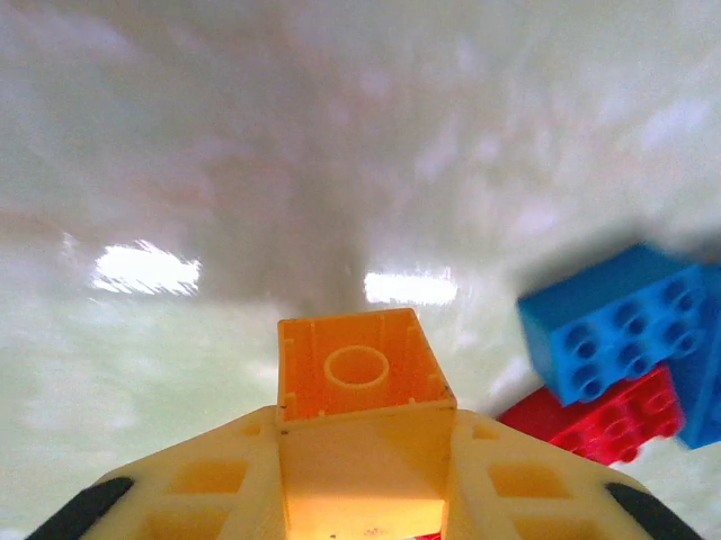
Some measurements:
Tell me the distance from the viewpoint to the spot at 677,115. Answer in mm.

Looks like 127mm.

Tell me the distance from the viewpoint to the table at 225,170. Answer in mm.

Looks like 106mm.

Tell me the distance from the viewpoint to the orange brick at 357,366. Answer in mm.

Looks like 94mm.

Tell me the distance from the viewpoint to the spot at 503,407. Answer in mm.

Looks like 162mm.

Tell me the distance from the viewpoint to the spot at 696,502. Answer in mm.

Looks like 222mm.

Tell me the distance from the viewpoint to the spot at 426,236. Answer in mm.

Looks like 126mm.

